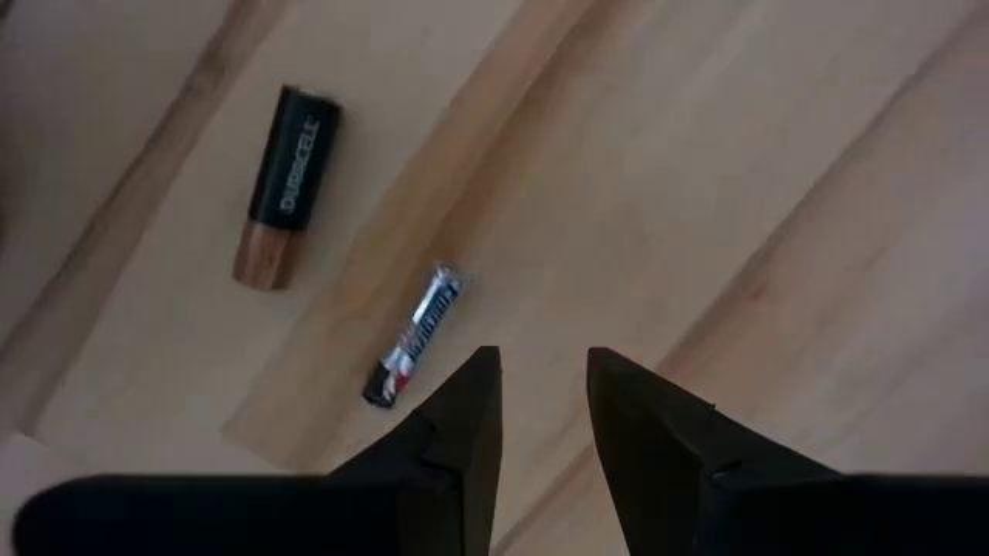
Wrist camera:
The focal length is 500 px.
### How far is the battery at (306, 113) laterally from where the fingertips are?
Left: 2.1 inches.

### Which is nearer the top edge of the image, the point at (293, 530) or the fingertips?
The fingertips.

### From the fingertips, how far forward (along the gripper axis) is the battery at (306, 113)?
0.8 inches.

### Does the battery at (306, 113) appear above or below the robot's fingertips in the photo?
Above.

